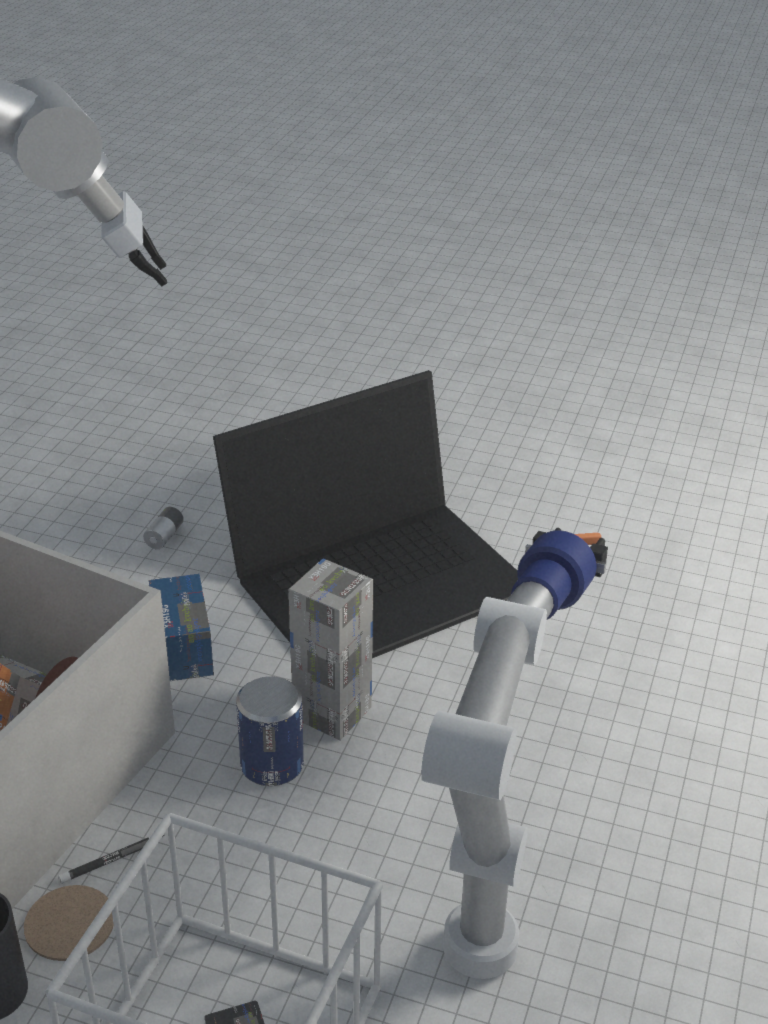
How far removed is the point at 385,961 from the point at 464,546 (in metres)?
0.69

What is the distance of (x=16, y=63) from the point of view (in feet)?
11.95

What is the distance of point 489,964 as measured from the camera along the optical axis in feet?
4.55

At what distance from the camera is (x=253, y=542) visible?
1.89 meters

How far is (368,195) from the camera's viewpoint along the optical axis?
2.98 meters

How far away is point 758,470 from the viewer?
2151mm

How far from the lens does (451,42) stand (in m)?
3.83

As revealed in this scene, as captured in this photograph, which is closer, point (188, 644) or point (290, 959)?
point (290, 959)

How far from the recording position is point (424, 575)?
1908 mm

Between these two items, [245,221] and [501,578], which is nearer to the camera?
[501,578]

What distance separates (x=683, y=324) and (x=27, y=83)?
4.240 feet

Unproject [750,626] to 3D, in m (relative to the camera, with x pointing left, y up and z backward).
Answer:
(-0.486, -0.152, -1.851)

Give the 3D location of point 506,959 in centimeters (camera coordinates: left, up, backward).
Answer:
(-12.2, -44.6, -139.4)

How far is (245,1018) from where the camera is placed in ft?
4.47

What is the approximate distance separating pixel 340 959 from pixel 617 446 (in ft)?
3.82

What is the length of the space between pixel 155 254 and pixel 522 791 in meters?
0.85

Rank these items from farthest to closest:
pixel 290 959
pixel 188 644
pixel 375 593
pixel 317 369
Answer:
1. pixel 317 369
2. pixel 375 593
3. pixel 188 644
4. pixel 290 959
